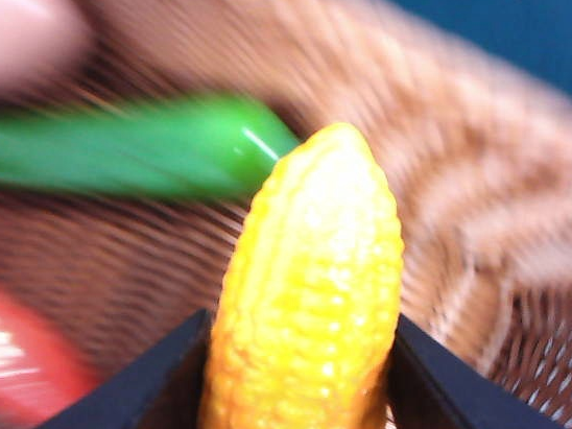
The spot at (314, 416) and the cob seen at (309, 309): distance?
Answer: around 19 mm
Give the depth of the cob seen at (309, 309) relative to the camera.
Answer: around 87 mm
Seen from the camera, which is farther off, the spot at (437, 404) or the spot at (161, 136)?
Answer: the spot at (161, 136)
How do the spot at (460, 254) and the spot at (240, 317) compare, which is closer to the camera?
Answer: the spot at (240, 317)
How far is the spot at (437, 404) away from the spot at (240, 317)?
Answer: around 39 mm
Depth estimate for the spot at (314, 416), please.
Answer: around 85 mm
